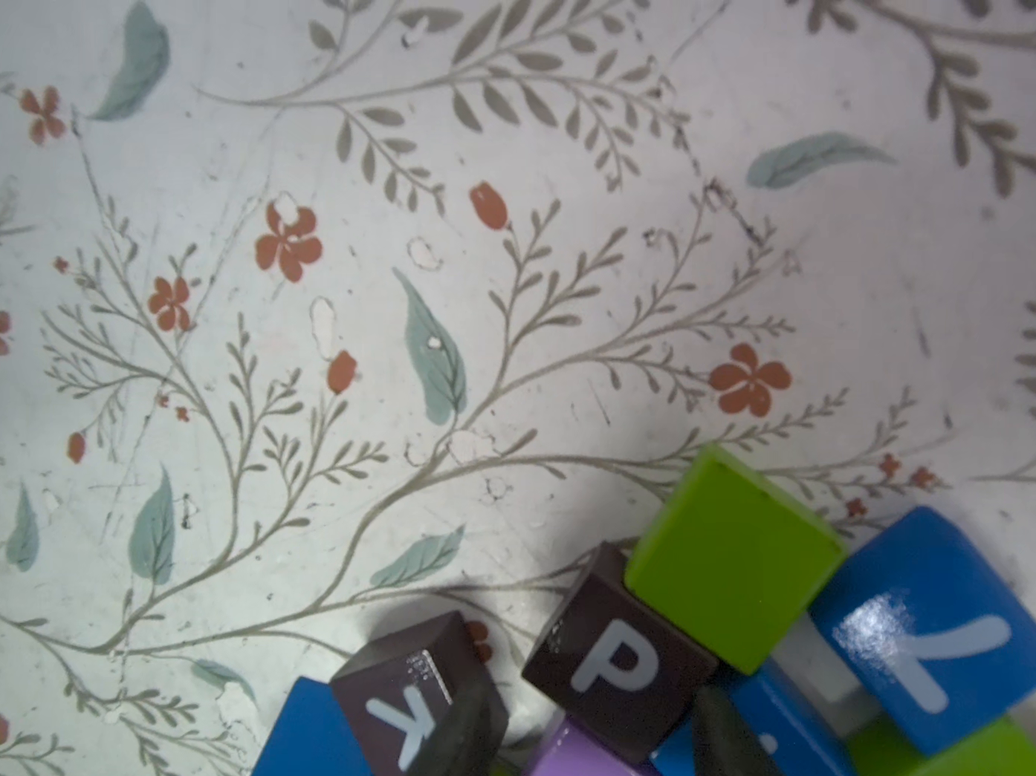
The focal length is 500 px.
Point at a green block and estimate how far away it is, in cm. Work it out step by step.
Pixel: (738, 555)
Opposite edges: (662, 508), (802, 611)
Size in pixels = sqrt((802 - 662)^2 + (611 - 508)^2) = 174 px
True size ≈ 3.1 cm
Depth = focal length * true size / size in pixels = 500 * 3.1 / 174 = 8.9 cm
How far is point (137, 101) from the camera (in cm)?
11.4
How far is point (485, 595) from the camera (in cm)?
11.9
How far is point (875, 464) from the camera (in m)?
0.099
